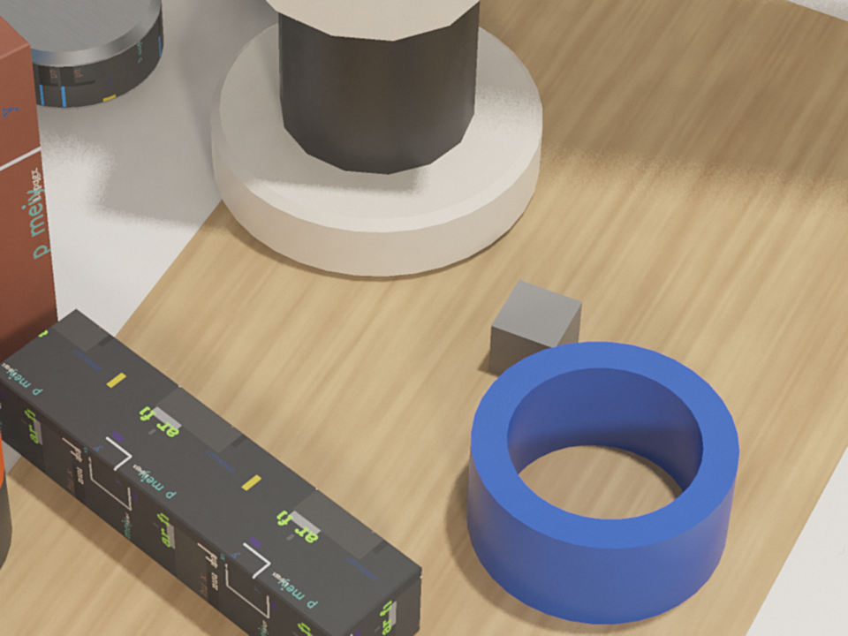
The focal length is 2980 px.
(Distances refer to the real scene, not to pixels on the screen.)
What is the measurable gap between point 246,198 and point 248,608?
0.212 metres

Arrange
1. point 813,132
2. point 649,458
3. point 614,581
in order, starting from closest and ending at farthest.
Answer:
point 614,581, point 649,458, point 813,132

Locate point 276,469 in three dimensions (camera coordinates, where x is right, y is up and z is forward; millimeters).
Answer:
(-57, -58, 1146)

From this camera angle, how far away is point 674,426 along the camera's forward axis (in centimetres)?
118.0

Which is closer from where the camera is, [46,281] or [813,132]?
[46,281]

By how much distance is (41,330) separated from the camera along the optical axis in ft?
3.978

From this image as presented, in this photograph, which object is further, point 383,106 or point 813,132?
point 813,132

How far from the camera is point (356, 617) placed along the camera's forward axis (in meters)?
1.100

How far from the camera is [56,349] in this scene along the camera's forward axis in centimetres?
118.5

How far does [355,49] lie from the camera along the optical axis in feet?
3.976

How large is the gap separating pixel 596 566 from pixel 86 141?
340 millimetres

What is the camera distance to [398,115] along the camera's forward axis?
123.9 centimetres

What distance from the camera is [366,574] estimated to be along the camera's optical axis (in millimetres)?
1113

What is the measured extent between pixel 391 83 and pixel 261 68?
10.1cm

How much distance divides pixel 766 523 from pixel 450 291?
175mm

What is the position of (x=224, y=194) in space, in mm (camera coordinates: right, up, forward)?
(-86, 53, 1289)

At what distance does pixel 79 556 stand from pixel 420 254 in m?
0.202

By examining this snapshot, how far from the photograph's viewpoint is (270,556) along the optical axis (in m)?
1.118

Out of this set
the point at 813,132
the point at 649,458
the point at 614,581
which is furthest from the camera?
the point at 813,132

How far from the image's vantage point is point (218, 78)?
1352 mm

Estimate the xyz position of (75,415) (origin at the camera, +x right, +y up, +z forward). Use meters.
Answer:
(-0.136, -0.038, 1.162)

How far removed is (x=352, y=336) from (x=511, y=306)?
0.236 ft
